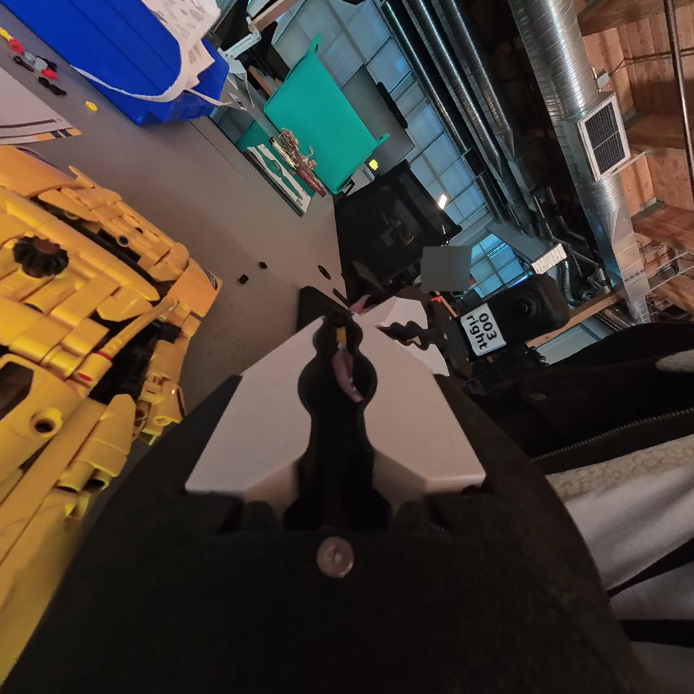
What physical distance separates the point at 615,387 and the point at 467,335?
0.149 m

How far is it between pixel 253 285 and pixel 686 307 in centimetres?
577.1

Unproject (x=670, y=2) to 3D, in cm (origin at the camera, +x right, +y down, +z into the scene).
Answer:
(203.5, -217.5, 193.1)

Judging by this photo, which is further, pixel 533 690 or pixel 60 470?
pixel 60 470

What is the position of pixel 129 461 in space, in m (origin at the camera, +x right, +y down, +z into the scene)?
(-0.111, 0.058, 0.155)

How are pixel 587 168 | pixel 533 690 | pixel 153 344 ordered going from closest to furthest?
pixel 533 690 < pixel 153 344 < pixel 587 168

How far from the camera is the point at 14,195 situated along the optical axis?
11.3 centimetres

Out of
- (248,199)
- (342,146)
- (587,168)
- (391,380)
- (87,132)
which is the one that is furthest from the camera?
(587,168)

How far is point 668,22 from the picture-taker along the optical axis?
2.002m

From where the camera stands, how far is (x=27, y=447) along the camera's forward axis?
8.6cm

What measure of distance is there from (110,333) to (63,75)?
14.73 inches

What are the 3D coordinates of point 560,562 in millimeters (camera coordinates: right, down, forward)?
(37, 37, 54)

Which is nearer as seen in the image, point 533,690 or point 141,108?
point 533,690

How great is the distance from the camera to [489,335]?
0.864 ft

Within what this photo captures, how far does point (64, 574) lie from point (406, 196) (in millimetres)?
1446

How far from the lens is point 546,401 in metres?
0.303

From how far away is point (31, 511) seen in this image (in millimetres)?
86

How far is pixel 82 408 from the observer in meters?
0.109

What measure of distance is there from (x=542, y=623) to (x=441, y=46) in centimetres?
626.8

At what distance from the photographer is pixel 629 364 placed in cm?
30.4

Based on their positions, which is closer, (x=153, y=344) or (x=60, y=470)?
(x=60, y=470)

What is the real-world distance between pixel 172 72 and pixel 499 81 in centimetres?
566.4

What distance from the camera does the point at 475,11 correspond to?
12.557 feet
